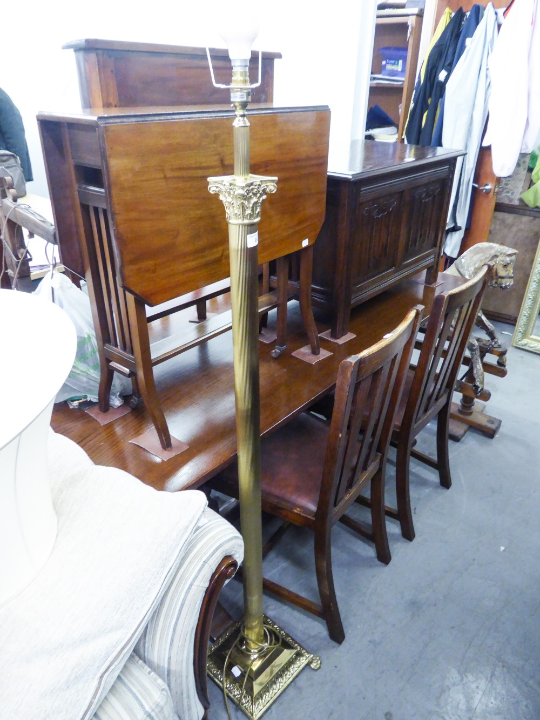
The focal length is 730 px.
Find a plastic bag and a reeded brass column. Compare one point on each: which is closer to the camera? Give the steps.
Plastic bag: at (86, 342), depth ≈ 203.2 cm
Reeded brass column: at (247, 344), depth ≈ 153.8 cm
Depths: 153.8 < 203.2
Answer: reeded brass column
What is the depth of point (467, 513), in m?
2.456
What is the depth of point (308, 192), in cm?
204.3
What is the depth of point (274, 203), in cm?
194.5
